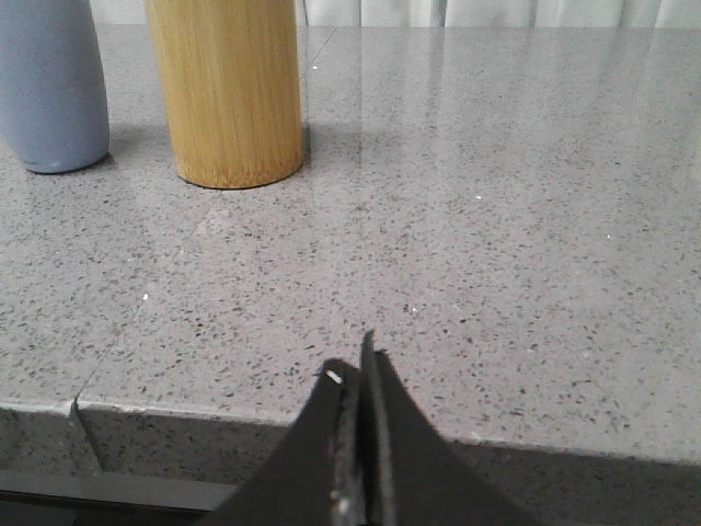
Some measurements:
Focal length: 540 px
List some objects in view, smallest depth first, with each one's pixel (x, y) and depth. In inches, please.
yellow cylindrical container: [228, 69], 11.0 in
blue-gray cup: [54, 117], 12.4 in

